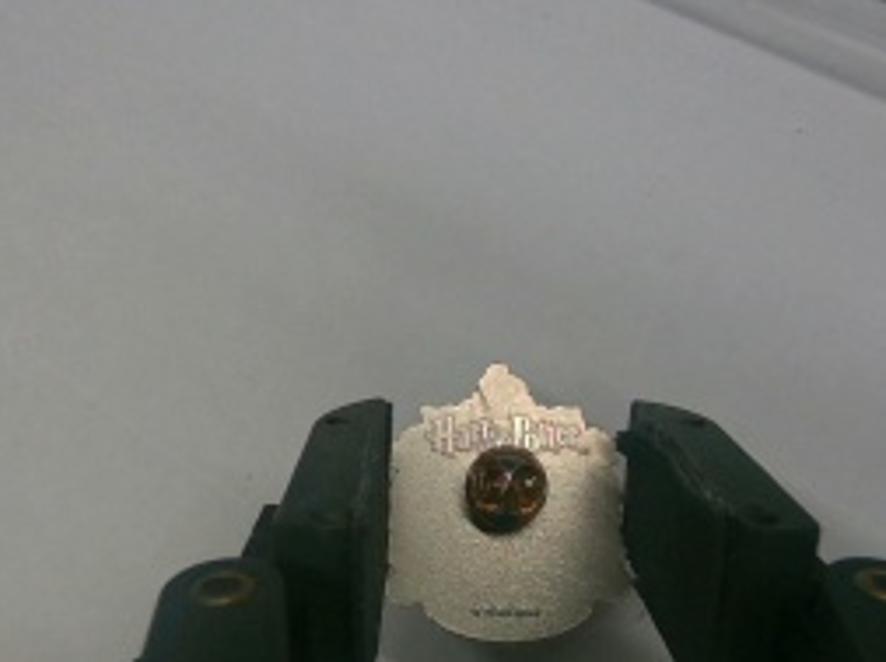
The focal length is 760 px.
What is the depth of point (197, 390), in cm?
13.6
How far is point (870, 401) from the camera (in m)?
0.128
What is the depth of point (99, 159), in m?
0.155
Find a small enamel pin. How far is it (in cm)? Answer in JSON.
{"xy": [506, 562], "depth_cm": 9.3}
